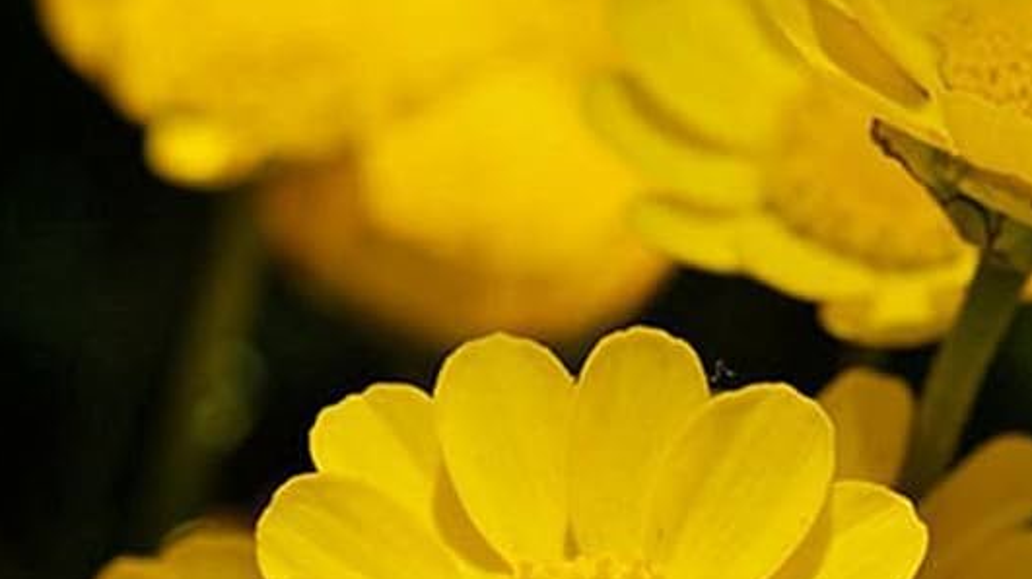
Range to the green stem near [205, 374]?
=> 32.2cm
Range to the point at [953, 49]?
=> 25.5cm
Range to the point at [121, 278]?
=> 38.4cm
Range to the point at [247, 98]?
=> 31.4cm
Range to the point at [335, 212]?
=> 32.7cm
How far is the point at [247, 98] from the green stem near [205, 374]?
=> 1.6cm
